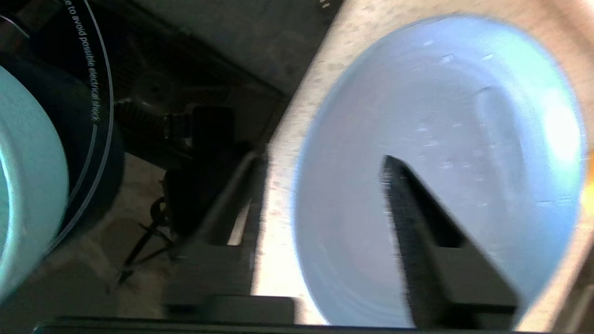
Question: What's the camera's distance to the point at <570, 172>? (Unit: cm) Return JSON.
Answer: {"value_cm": 21.1}

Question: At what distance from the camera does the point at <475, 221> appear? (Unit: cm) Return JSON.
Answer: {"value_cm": 20.4}

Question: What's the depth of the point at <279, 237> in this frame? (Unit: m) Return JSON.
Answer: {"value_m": 0.167}

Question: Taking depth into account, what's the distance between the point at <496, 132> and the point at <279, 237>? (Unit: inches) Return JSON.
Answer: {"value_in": 6.4}

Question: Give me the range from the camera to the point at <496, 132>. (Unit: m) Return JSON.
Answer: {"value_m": 0.206}

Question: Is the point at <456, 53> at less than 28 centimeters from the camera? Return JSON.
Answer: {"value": true}

